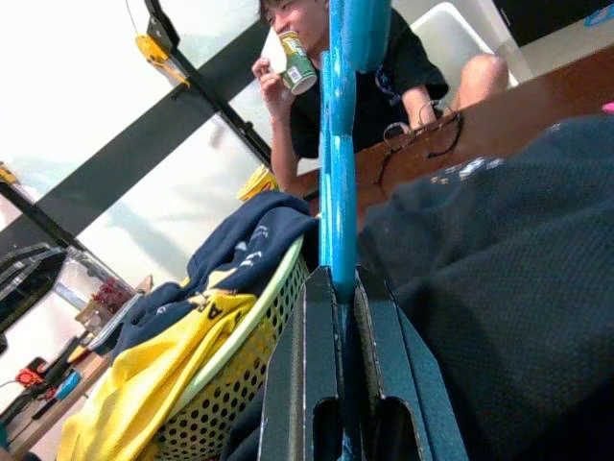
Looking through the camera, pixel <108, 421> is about 23.1 centimeters away.
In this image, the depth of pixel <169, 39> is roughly 101.7 centimeters.
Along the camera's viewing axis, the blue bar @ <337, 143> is 10.0 centimeters out.
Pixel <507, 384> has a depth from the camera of 8.5 centimeters.
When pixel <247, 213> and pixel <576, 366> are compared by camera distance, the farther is pixel <247, 213>.
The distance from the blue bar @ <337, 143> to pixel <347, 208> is 1.8 centimeters.
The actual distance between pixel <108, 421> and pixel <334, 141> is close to 22.8 centimeters.
